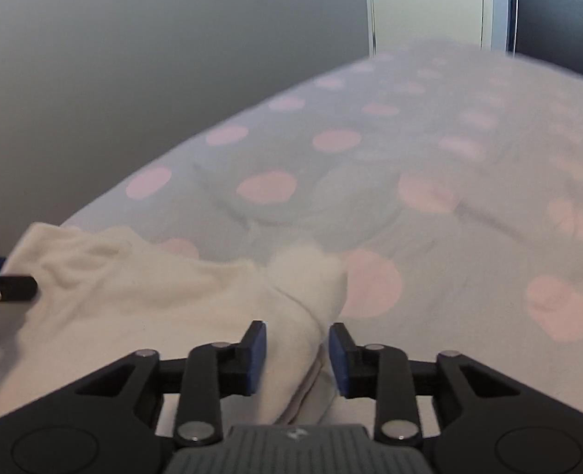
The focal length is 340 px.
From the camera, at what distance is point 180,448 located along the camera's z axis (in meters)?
0.052

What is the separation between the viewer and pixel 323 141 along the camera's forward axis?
488mm

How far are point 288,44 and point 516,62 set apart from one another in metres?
1.180

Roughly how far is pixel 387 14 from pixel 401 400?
2598mm

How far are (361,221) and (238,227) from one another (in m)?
0.125

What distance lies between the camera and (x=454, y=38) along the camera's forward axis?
1821mm

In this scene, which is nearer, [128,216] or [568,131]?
[128,216]

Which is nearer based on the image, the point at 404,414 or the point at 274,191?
the point at 404,414

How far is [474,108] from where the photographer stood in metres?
0.550

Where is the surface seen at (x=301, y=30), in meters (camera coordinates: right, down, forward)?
(0.049, -1.128, 1.662)

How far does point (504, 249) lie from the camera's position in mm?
286

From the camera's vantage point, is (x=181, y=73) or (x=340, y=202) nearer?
(x=340, y=202)

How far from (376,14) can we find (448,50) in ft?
4.902

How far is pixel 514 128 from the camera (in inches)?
19.03

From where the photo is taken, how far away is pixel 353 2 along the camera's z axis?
1846 mm

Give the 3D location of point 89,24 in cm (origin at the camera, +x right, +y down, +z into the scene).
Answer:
(-70.9, -74.5, 88.9)

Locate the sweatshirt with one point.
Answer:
(143,287)

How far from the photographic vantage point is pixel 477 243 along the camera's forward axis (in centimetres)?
29.7
